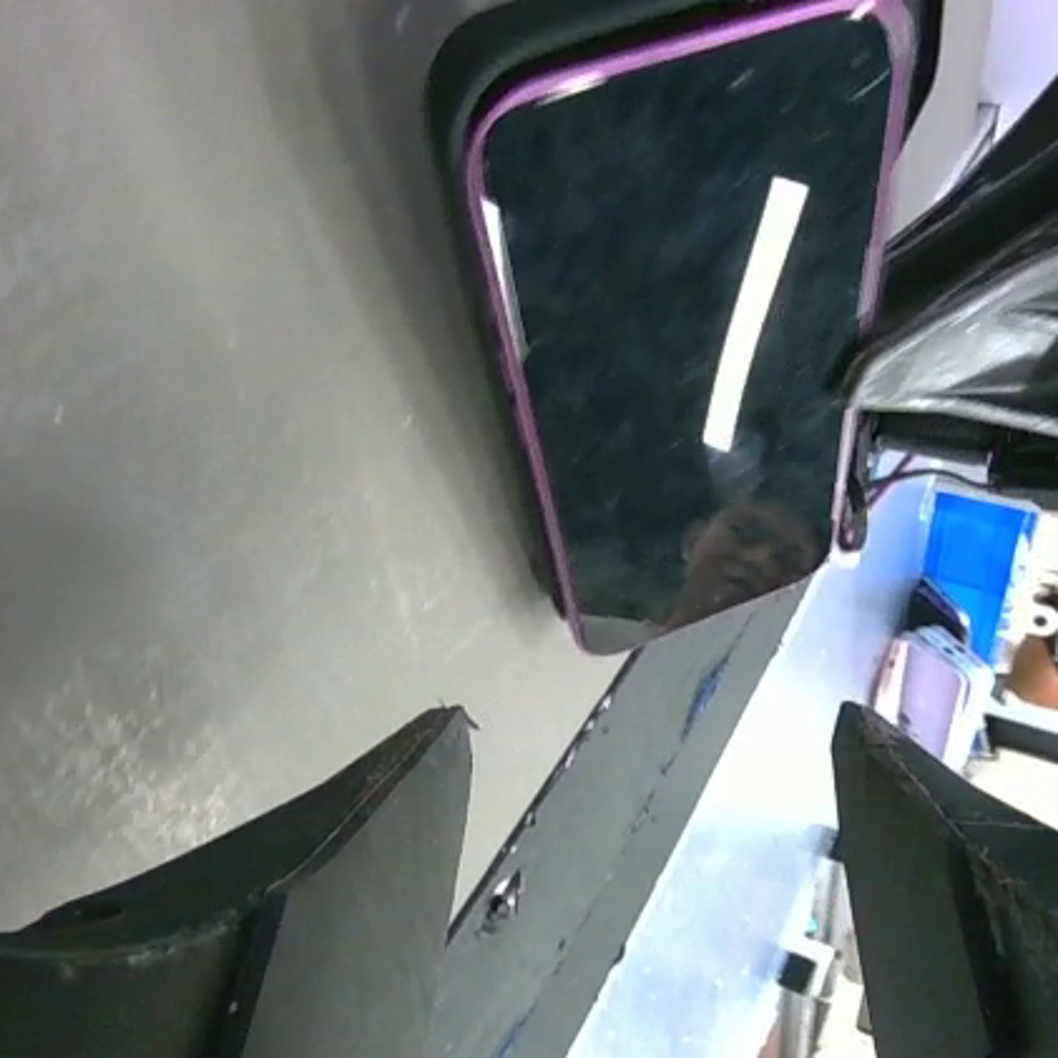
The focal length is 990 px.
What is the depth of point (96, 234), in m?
0.11
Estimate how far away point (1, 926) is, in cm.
12.7
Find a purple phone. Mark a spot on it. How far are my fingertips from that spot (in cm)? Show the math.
Where the fingertips would meet: at (647, 731), depth ≈ 14.9 cm
Purple phone: at (674, 194), depth ≈ 15.4 cm
Ahead = object depth − fingertip depth = 15.4 − 14.9 = 0.5 cm
Right of the fingertips ≈ 0.4 cm
Down from the fingertips ≈ -8.4 cm
Distance = √(ahead² + right² + down²) = √(0.5² + 0.4² + (-8.4)²) = 8.4 cm
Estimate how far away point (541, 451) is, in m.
0.19
